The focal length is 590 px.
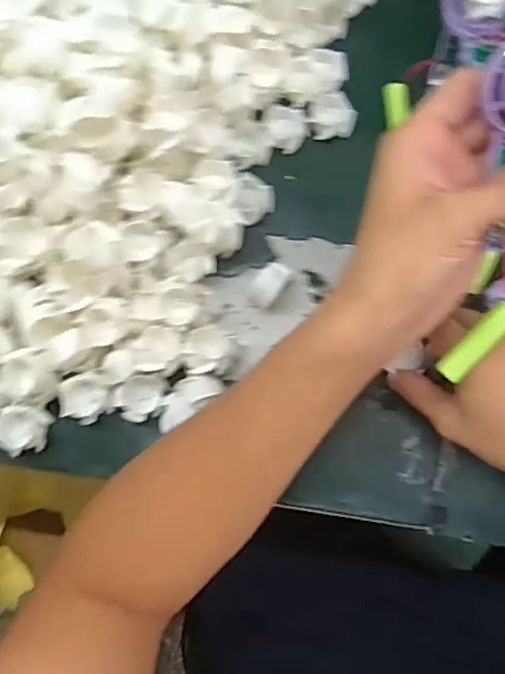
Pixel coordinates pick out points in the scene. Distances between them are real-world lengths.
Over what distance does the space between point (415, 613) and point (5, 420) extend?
1.263 ft

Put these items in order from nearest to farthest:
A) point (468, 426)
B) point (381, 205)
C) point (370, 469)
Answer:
point (381, 205)
point (468, 426)
point (370, 469)

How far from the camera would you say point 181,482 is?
0.32 m

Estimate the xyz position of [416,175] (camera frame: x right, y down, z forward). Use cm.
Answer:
(7.4, -7.1, 25.3)

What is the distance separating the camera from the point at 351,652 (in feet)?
1.73

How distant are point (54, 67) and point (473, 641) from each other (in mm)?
546

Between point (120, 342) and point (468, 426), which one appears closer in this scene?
point (468, 426)

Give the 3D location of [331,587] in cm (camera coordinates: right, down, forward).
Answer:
(7.8, 23.8, 54.7)

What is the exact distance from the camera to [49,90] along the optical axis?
1.171 ft

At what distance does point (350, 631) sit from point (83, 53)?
0.51 metres

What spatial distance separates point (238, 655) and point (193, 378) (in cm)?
30.9

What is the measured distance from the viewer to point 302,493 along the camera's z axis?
0.39 meters

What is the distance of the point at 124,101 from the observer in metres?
0.36

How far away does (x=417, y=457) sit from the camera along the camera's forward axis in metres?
0.38

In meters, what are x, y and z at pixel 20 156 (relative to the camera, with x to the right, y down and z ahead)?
(-0.128, -0.102, 0.359)

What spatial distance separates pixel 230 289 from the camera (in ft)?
1.38

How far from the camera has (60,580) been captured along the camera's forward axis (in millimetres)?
341

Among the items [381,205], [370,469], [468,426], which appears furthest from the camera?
[370,469]

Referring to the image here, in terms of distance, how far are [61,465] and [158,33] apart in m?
0.28

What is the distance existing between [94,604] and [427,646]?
33.1cm

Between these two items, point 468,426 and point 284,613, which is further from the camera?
point 284,613

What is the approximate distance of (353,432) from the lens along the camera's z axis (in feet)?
1.29
